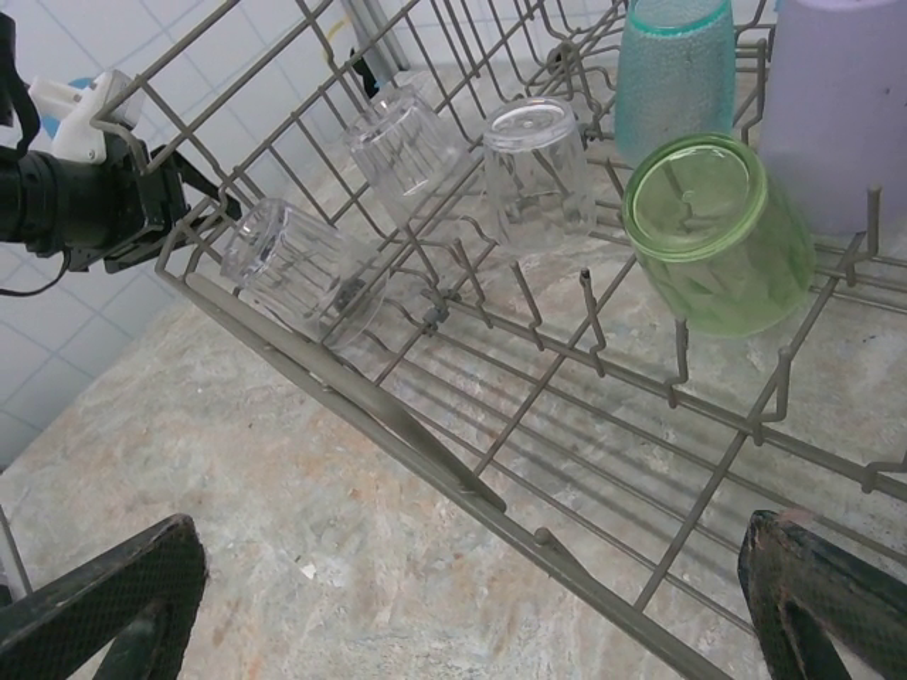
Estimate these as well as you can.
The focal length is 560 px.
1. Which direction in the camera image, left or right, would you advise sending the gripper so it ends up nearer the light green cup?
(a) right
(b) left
(a) right
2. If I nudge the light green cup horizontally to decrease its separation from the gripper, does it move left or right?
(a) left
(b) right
(a) left
